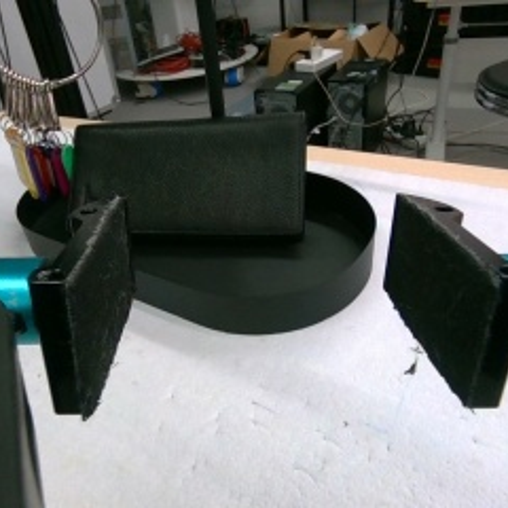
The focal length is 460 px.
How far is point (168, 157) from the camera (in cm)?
35.0
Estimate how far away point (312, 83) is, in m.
1.655
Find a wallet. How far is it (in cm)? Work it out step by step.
Position in the image: (206, 174)
Edges: (75, 174), (303, 174)
Span in the image = 303 - 75 = 228 px
Physical span ≈ 18.1 cm
Depth = focal length × physical span / span in the image = 460 × 18.1 / 228 = 36.5 cm
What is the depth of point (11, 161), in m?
0.548
